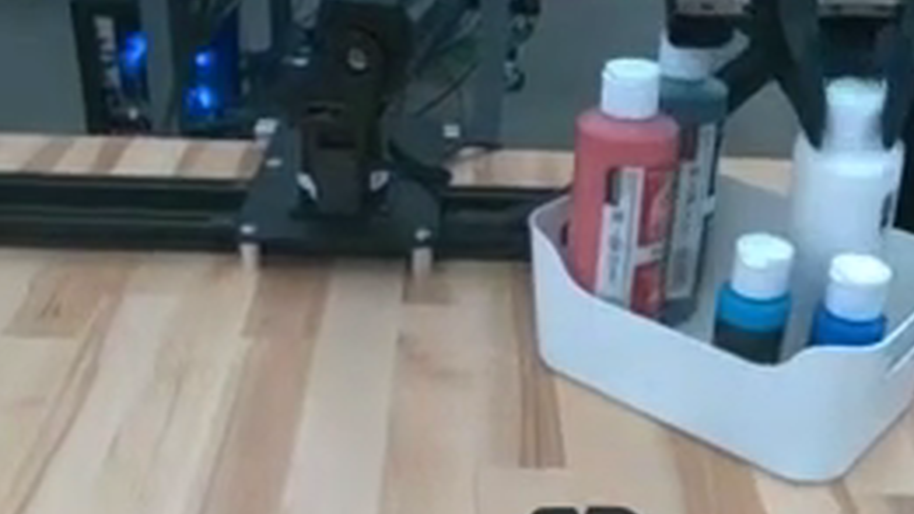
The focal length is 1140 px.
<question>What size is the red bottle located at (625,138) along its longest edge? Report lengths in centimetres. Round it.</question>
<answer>around 12 cm</answer>
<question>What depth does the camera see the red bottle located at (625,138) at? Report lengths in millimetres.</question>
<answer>Roughly 542 mm.</answer>
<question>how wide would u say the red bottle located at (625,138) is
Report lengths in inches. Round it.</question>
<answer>roughly 2 in</answer>
